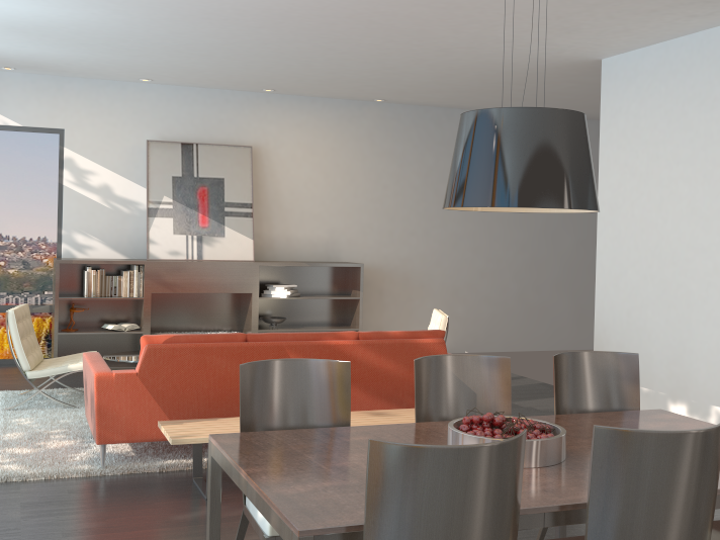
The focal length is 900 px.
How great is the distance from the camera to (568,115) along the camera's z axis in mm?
3076

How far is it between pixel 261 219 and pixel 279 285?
37.6 inches

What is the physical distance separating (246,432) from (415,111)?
27.1 ft

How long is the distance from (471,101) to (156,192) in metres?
3.92

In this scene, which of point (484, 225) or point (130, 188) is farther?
point (484, 225)

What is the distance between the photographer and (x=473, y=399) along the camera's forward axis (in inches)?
160

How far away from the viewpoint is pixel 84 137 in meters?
9.84

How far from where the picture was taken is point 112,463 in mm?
5622

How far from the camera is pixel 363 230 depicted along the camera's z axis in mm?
11083

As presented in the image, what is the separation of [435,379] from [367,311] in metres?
7.16

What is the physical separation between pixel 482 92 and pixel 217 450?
7.56m

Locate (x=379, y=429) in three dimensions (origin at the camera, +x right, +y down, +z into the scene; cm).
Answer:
(8, 64, 365)

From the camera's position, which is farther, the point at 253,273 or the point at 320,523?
the point at 253,273

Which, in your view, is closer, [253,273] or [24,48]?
[24,48]

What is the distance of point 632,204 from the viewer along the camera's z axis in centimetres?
770

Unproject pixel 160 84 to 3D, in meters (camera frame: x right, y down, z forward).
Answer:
(-2.27, -2.11, 10.11)

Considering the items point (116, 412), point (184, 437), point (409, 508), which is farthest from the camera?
point (116, 412)

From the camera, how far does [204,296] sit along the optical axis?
974cm

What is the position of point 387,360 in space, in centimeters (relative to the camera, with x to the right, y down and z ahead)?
(19, 60, 600)

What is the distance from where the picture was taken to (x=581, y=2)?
6.18 meters

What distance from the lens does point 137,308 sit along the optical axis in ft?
32.8

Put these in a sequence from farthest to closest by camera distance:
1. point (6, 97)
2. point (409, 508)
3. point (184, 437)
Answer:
point (6, 97), point (184, 437), point (409, 508)

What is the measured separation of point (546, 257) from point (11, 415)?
7.40 meters
